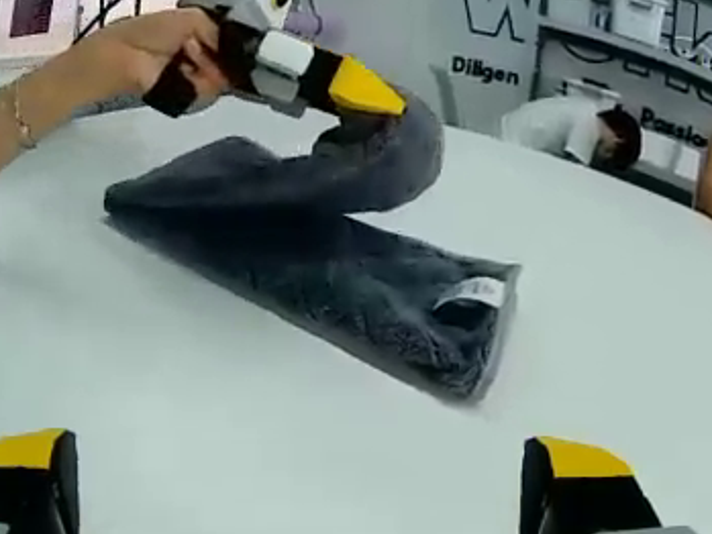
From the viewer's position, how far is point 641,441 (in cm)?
22.6

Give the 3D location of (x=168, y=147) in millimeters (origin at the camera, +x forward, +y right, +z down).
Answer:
(635, -304, -194)

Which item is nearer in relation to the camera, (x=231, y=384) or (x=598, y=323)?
(x=231, y=384)

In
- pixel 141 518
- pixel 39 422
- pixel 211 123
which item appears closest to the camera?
pixel 141 518

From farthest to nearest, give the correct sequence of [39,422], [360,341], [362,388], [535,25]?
[535,25]
[360,341]
[362,388]
[39,422]

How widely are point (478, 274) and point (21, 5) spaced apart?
1064mm

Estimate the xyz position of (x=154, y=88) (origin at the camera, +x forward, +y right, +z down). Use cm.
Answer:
(27.2, -14.7, -13.1)

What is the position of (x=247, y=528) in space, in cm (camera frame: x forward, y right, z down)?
(16.1, -4.4, 11.8)

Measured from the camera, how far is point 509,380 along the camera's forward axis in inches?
10.78

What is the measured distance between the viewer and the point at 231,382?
238 millimetres

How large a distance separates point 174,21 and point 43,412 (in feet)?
0.895

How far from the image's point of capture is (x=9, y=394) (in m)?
0.182

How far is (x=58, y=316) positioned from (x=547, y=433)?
335 mm

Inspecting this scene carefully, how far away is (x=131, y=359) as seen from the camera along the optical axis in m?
0.235

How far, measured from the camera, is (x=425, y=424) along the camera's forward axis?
23.3 centimetres

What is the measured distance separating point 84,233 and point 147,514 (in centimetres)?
30.4

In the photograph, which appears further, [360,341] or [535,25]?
[535,25]

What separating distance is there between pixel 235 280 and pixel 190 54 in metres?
0.177

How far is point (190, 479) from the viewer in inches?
6.92

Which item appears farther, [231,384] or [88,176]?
[88,176]

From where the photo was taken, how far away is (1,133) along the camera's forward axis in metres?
0.240

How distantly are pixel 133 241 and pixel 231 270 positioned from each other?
0.375ft

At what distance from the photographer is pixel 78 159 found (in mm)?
543
